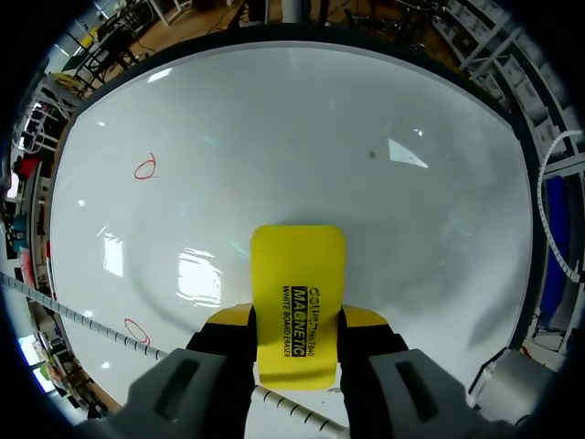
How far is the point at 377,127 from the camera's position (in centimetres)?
12.7

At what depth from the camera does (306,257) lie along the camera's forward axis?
0.092 metres

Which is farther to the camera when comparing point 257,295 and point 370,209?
point 370,209

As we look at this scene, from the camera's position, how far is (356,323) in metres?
0.080

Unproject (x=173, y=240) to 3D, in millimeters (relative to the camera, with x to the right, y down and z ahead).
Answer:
(-95, 13, 125)

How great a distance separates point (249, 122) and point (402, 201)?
128mm

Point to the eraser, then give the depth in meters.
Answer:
(299,274), 0.092 meters

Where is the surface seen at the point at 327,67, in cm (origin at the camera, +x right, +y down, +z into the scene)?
(2.8, -14.3, 13.1)

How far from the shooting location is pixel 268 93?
0.427 ft

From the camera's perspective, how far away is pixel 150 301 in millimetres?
122

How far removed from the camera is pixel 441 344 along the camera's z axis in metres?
0.116

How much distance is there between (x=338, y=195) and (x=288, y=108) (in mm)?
78

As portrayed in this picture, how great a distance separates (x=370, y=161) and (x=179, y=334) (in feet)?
0.673

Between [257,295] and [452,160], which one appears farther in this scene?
[452,160]

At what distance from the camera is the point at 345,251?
0.094 m

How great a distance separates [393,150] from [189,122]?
16.9cm

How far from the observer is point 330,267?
0.304 feet
